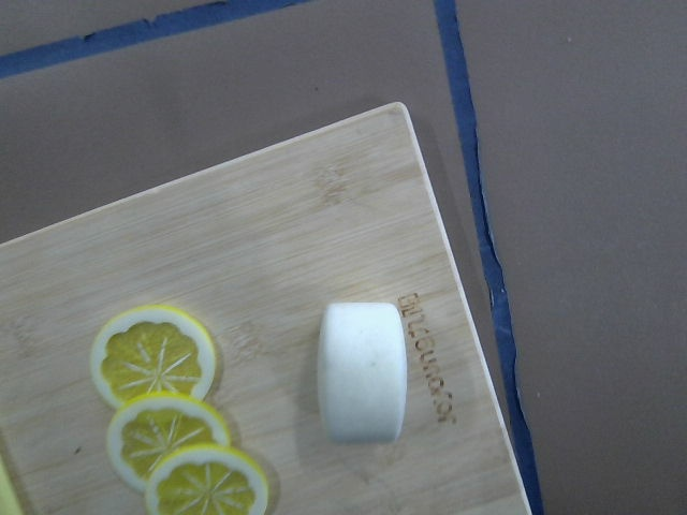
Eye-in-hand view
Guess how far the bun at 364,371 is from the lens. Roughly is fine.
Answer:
approx. 20 centimeters
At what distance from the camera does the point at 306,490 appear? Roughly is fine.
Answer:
approx. 25 centimeters
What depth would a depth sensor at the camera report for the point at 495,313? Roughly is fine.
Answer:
approx. 26 centimeters
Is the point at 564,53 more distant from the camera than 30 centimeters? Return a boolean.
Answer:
false
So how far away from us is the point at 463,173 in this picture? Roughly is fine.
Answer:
approx. 24 centimeters
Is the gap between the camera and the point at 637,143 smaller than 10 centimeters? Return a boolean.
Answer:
false
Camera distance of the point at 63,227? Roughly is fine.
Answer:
approx. 23 centimeters
